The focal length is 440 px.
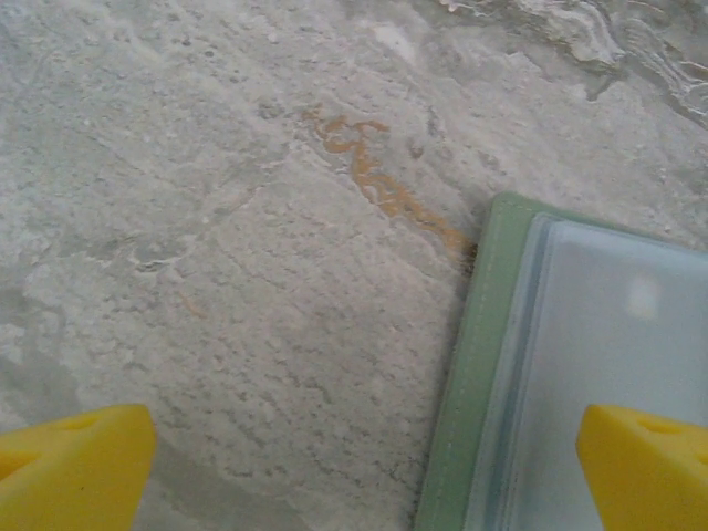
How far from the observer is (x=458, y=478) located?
11.6 centimetres

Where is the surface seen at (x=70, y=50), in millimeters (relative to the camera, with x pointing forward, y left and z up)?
(136, 91, 68)

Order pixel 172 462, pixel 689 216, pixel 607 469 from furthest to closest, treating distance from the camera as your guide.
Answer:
pixel 689 216 > pixel 172 462 > pixel 607 469

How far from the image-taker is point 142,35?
138 millimetres

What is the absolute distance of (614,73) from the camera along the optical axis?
0.481 ft

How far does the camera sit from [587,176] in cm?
13.9

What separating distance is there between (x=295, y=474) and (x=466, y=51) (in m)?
0.14

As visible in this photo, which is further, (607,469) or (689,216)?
(689,216)

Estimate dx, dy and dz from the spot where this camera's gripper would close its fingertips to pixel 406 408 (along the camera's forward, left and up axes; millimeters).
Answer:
(31, -12, -6)

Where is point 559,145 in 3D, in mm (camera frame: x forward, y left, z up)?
(140, -65, 39)

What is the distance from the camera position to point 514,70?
144 millimetres

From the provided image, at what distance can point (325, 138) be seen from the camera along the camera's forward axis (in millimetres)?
136

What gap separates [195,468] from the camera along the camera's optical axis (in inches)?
4.61

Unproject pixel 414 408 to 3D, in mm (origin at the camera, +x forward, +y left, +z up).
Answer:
(123, -16, -41)

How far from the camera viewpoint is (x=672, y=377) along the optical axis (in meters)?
0.12

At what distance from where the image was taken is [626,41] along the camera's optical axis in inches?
5.86

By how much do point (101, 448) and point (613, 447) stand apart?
0.09 m

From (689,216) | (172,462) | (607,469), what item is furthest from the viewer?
(689,216)

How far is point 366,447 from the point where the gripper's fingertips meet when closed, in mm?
32

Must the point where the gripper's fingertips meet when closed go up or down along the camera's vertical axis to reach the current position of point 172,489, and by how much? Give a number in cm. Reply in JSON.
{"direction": "down", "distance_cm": 2.5}

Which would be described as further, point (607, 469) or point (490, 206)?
point (490, 206)

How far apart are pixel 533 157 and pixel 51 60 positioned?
15.6 cm

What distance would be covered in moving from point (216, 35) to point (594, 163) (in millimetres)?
130

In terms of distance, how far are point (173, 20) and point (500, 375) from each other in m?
0.15

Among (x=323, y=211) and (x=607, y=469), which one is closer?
(x=607, y=469)

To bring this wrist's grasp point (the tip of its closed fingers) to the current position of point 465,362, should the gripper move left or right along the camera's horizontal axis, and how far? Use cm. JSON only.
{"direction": "right", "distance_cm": 2.8}
